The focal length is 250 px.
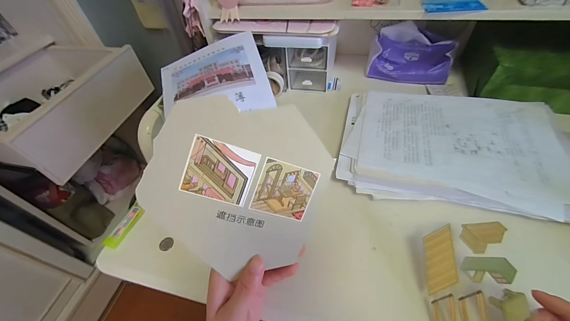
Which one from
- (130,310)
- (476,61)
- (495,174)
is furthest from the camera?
(130,310)

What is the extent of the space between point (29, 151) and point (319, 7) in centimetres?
64.2

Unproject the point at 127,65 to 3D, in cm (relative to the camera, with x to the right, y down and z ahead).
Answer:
(-44.1, -26.6, 71.0)

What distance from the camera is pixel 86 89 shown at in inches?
24.59

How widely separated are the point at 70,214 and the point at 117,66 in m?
0.61

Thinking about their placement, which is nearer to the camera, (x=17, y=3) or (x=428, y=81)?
(x=428, y=81)

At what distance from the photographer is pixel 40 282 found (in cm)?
80.4

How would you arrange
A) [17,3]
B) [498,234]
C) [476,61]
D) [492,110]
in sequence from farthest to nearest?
1. [17,3]
2. [476,61]
3. [492,110]
4. [498,234]

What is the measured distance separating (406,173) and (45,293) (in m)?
1.11

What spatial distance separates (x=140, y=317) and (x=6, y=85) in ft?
2.97

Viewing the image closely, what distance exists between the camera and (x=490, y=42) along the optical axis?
17.77 inches

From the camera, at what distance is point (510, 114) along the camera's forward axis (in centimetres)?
39.4

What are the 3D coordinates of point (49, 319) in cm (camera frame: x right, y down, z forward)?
(-75.1, 50.7, 80.9)

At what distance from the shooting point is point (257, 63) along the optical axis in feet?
1.35

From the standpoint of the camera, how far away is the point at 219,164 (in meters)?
0.21

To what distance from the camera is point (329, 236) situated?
0.33 meters

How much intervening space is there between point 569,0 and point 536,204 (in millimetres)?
293

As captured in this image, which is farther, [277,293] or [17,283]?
[17,283]

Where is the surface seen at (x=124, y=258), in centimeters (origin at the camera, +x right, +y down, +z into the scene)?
(-20.8, 12.8, 32.9)

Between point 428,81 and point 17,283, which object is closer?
point 428,81

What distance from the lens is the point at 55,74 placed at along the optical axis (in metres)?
0.78

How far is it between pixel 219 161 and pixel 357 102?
33.3 centimetres

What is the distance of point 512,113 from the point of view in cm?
39.6
